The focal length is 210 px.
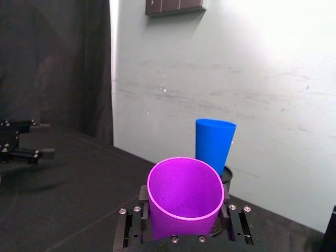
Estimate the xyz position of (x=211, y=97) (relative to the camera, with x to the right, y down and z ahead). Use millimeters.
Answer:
(157, -105, 746)

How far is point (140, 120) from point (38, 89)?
16.97 inches

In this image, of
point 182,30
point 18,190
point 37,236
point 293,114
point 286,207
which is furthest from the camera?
point 182,30

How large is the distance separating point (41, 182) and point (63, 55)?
0.588 m

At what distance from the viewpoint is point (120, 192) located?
421 mm

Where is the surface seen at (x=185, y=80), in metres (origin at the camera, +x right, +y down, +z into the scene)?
(0.068, -0.181, 0.805)

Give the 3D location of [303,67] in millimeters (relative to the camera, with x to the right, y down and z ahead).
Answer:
(373, -161, 562)

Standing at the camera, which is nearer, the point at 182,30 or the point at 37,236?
the point at 37,236

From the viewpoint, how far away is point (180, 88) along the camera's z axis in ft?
2.706

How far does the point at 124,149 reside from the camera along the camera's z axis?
3.588 ft

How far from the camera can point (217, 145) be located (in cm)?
30.1

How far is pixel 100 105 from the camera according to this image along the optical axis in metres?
1.000

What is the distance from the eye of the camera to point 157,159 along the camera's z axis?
955mm

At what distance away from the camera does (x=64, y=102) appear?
0.862 m

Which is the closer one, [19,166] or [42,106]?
[19,166]

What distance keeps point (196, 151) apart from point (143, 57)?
2.329ft

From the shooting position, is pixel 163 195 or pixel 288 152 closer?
pixel 163 195

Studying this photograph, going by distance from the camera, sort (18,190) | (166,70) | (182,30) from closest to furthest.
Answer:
1. (18,190)
2. (182,30)
3. (166,70)

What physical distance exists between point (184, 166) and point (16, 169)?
47.8 centimetres

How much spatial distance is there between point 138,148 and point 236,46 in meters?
0.632

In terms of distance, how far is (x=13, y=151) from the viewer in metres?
0.327

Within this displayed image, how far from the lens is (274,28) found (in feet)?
1.942

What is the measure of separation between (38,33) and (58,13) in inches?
4.38
